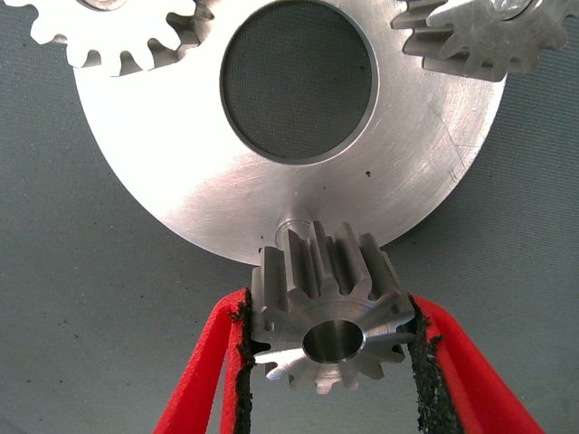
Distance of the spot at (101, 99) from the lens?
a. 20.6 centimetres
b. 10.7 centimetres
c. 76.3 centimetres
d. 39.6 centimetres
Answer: b
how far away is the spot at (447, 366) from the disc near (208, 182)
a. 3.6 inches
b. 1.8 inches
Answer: a
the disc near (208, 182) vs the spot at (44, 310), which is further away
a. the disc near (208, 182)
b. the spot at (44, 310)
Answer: b
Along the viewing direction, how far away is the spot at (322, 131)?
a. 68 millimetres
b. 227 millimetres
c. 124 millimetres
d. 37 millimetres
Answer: c
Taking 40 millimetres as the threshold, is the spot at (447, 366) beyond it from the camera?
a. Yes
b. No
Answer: a
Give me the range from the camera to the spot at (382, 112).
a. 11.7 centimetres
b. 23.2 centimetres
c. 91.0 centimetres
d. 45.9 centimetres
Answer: a
